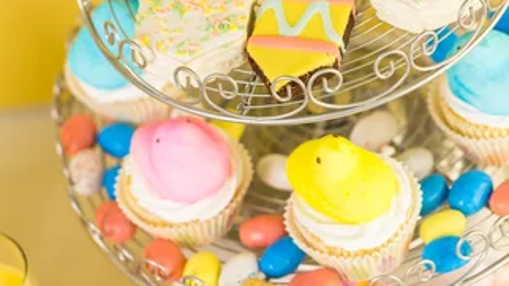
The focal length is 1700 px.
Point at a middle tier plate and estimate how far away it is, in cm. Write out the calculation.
Location: (324, 89)
Endpoints: (81, 10), (489, 29)
Apparent span = sqrt((489 - 81)**2 + (29 - 10)**2) = 408 px
Physical span ~ 22.3 cm
Distance = focal length * physical span / apparent span = 1700 * 22.3 / 408 = 92.9 cm
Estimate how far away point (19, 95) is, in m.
1.156
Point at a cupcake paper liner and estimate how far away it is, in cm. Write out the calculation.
Location: (195, 226)
Endpoints: (135, 223), (245, 191)
Apparent span = sqrt((245 - 135)**2 + (223 - 191)**2) = 115 px
Physical span ~ 6.4 cm
Distance = focal length * physical span / apparent span = 1700 * 6.4 / 115 = 94.6 cm
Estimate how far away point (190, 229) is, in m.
0.929
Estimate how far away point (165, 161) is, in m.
0.910
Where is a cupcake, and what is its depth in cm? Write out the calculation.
Location: (351, 207)
Endpoints: (301, 144), (397, 264)
Apparent span = sqrt((397 - 301)**2 + (264 - 144)**2) = 154 px
Physical span ~ 8.0 cm
Distance = focal length * physical span / apparent span = 1700 * 8.0 / 154 = 88.3 cm
